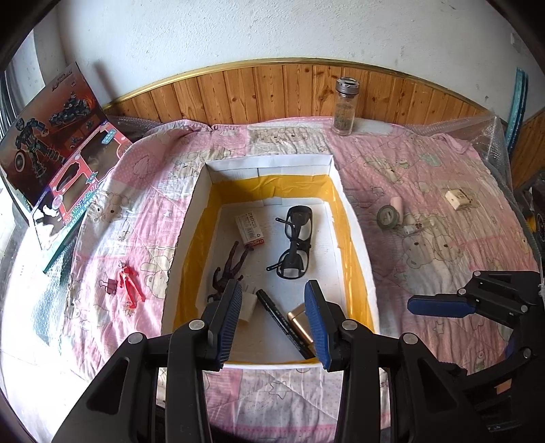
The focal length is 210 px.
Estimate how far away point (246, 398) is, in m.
0.226
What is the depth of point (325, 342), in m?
0.073
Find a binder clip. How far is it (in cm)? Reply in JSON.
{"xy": [108, 285], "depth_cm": 33.6}
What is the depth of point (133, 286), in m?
0.334
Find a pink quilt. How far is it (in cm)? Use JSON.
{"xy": [426, 164], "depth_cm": 49.8}
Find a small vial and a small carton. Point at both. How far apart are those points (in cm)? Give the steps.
Small vial: pixel (414, 228), depth ~ 36.8 cm
Small carton: pixel (250, 227), depth ~ 38.4 cm
Gap in the image plane ~ 33.8 cm
Depth gap = 38.4 - 36.8 = 1.6 cm
Distance = sqrt(gap in the image plane**2 + depth gap**2) = sqrt(33.8**2 + 1.6**2) = 33.8 cm
